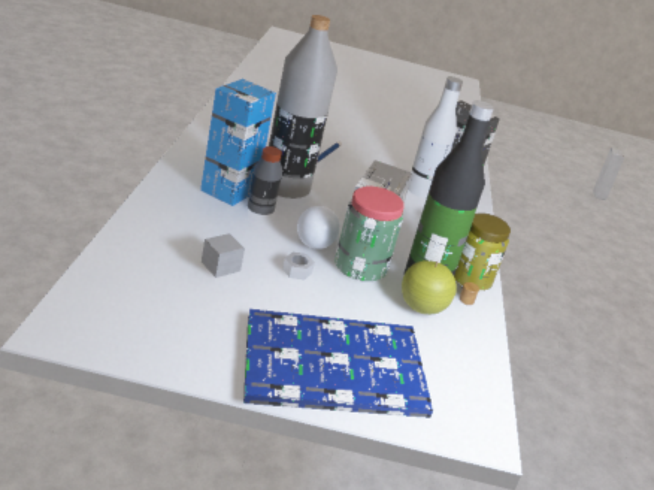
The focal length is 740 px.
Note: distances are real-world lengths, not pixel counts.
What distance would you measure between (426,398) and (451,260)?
0.831 feet

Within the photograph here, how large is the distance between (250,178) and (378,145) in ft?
1.310

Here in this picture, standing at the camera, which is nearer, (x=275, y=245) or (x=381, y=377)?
(x=381, y=377)

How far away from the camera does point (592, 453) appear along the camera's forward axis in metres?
2.166

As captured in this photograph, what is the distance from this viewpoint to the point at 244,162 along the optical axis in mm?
1202

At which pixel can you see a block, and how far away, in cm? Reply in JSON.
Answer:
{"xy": [223, 254], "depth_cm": 105.2}

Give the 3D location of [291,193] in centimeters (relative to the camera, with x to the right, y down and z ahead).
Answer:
(-6.0, -8.9, 129.1)

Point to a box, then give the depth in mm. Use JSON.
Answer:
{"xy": [236, 139], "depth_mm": 1177}

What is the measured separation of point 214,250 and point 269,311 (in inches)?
4.85

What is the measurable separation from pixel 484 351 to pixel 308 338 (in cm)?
25.5

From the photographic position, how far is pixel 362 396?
0.912 metres

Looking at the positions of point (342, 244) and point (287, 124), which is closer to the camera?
point (342, 244)

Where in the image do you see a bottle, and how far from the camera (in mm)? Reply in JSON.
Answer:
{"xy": [453, 196], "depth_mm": 1050}

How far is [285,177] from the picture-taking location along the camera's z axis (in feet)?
4.175

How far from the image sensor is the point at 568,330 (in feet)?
8.682

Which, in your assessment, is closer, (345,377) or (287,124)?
(345,377)

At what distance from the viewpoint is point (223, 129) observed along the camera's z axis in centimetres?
118.1

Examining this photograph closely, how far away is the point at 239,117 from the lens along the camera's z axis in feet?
3.794

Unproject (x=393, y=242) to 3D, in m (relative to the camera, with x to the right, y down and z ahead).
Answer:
(0.098, -0.004, 1.107)

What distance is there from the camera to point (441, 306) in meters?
1.061
